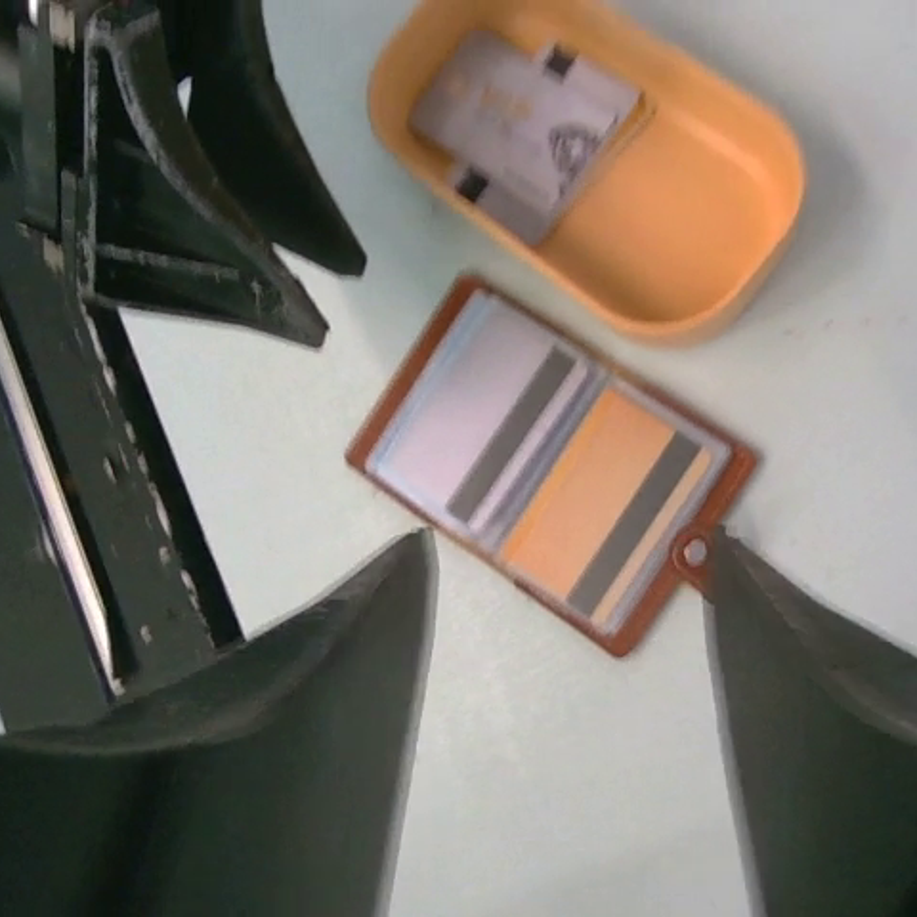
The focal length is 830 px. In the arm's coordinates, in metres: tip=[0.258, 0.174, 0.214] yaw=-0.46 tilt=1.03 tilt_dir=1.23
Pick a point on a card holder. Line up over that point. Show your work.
Card holder: pixel (554, 463)
Where the gripper would land: (663, 557)
Error right in the picture: about -0.045 m
Error up in the picture: about 0.040 m
Picture right, in the arm's axes = (cos(yaw), sin(yaw)) = (cos(-0.46), sin(-0.46)) = (0.896, -0.444)
Picture up, in the arm's axes = (-sin(yaw), cos(yaw)) = (0.444, 0.896)
Move = error right * picture right + error up * picture up = -0.045 * (0.896, -0.444) + 0.040 * (0.444, 0.896) = (-0.023, 0.056) m
Target = tip + move = (0.258, 0.174) + (-0.023, 0.056) = (0.235, 0.230) m
Distance to move = sqrt((-0.023)^2 + 0.056^2) = 0.061 m
Lined up before the move (within 0.02 m)? 0.061 >= 0.02, so no
